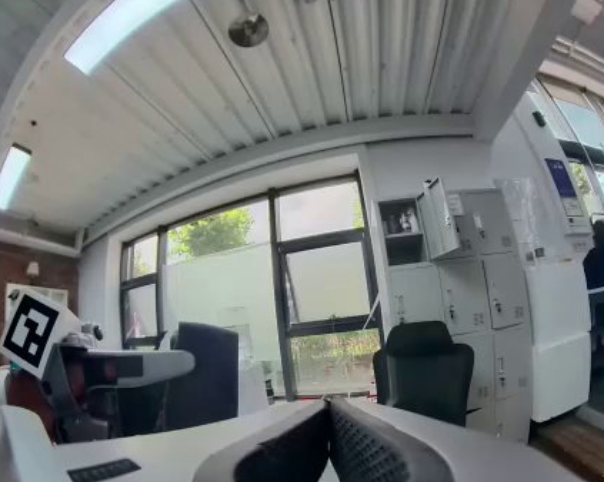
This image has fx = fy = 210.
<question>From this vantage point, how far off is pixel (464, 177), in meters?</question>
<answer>That's 1.776 meters.</answer>
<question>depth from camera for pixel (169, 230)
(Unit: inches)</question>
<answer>I'd say 116.4 inches.</answer>
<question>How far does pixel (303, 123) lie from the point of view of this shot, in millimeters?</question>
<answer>The camera is 2166 millimeters from pixel (303, 123).</answer>
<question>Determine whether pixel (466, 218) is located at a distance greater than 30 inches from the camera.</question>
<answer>yes</answer>
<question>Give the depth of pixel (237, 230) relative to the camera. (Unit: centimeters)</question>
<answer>About 258.1 centimeters.</answer>
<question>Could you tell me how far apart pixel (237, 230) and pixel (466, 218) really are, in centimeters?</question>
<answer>227.1 centimeters or so.</answer>
